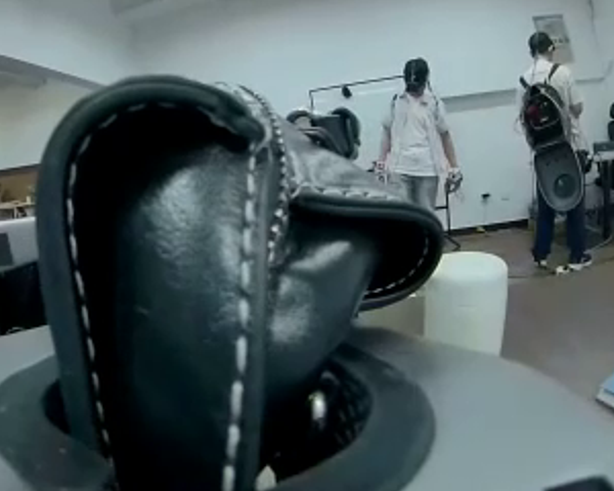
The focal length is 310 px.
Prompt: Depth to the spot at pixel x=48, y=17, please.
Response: Approximately 164 centimeters.

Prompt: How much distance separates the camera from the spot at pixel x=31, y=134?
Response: Approximately 345 centimeters.

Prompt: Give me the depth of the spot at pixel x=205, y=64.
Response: Approximately 301 centimeters.

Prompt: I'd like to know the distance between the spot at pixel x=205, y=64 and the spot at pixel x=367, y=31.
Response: Approximately 189 centimeters.

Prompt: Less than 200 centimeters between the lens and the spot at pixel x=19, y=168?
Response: No.

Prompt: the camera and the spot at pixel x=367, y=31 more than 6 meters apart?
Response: No.

